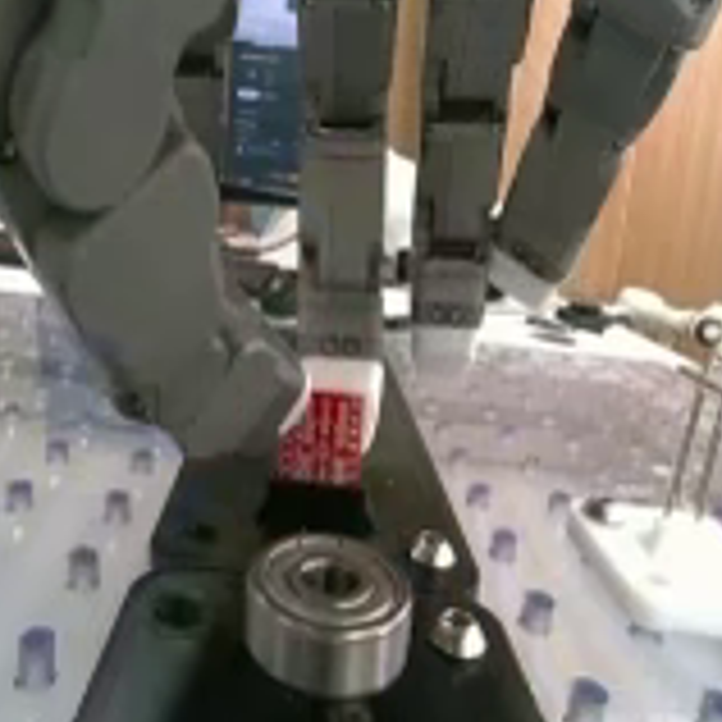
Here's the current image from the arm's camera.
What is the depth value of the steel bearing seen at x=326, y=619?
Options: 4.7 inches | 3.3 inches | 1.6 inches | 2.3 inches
3.3 inches
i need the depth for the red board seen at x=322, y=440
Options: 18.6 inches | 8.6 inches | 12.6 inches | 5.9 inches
5.9 inches
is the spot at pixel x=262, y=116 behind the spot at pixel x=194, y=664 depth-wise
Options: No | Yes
Yes
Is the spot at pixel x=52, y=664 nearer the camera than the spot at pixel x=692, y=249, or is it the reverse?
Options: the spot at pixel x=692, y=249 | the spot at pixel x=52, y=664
the spot at pixel x=52, y=664
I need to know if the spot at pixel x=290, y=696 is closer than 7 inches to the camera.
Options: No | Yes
Yes
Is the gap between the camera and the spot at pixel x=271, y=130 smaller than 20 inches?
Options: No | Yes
No
